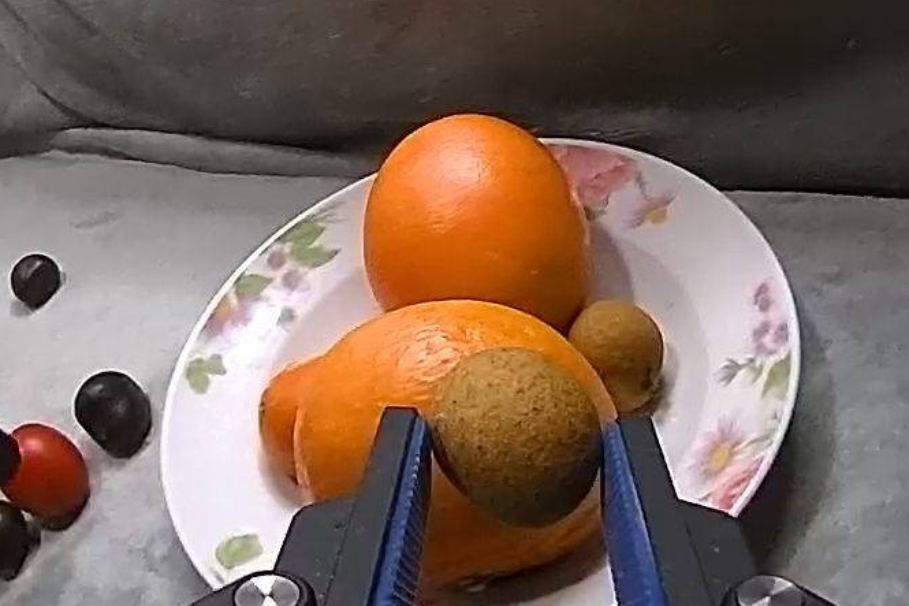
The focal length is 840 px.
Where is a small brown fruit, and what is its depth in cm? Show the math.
Pixel: (511, 419)
Edge pixels: (453, 370), (581, 498)
Size in pixels = √((581 - 453)² + (498 - 370)²) = 181 px
Actual size ≈ 2.7 cm
Distance from the camera = focal length × actual size / size in pixels = 840 × 2.7 / 181 = 12.5 cm
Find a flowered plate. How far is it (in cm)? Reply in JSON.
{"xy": [671, 240], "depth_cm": 25.0}
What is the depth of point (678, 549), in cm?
8.6
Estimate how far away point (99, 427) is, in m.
0.254
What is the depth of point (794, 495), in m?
0.198
